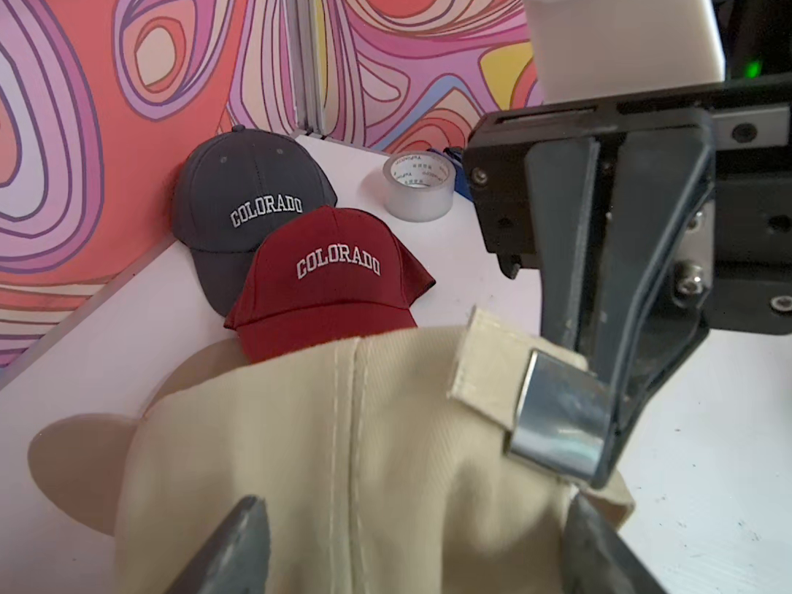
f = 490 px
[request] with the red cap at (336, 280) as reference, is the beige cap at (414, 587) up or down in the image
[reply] down
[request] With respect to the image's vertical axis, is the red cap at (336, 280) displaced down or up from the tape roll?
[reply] down
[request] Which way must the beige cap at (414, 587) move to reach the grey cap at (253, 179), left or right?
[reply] left
